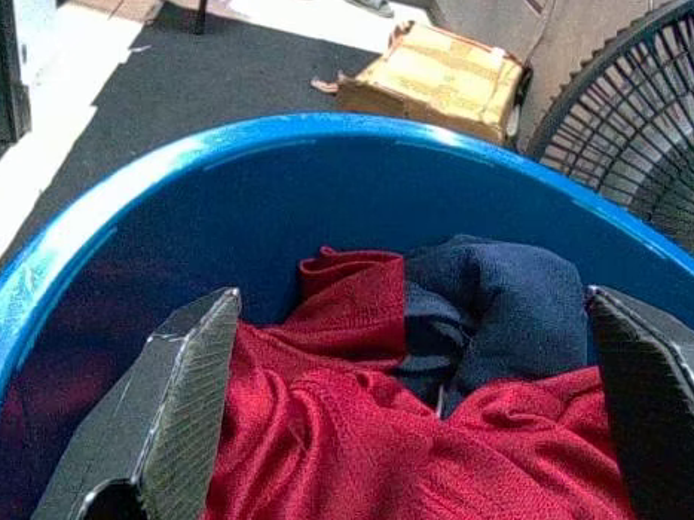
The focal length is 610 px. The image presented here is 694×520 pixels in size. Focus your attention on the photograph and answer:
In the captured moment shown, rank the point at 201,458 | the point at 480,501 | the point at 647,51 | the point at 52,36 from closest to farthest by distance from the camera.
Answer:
the point at 201,458 → the point at 480,501 → the point at 647,51 → the point at 52,36

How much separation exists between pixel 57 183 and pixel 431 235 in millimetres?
858

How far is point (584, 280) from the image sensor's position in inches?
11.21

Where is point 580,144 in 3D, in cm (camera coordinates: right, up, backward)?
(14.9, 7.4, -38.5)

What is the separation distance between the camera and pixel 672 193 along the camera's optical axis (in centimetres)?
38.4

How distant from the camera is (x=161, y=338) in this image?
3.57 inches

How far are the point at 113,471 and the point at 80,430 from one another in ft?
0.03

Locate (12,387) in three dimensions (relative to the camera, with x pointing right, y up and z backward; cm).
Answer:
(-7.0, -2.7, -12.7)

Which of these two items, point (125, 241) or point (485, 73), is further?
point (485, 73)

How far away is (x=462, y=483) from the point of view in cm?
17.4

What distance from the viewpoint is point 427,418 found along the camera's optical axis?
0.20 metres

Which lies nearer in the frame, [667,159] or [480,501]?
[480,501]

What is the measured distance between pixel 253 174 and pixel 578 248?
15.6cm

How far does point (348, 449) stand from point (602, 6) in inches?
43.40

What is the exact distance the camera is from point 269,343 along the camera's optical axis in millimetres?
258

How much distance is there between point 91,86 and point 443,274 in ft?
3.76

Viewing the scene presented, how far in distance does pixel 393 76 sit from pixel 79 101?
0.60 m

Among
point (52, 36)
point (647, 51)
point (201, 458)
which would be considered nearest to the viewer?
point (201, 458)

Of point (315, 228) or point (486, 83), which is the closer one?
point (315, 228)

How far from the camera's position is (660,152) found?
377 mm

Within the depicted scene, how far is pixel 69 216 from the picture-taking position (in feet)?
0.52

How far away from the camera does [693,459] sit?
7.7 cm

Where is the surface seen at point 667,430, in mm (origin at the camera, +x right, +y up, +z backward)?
(43, -23, -83)
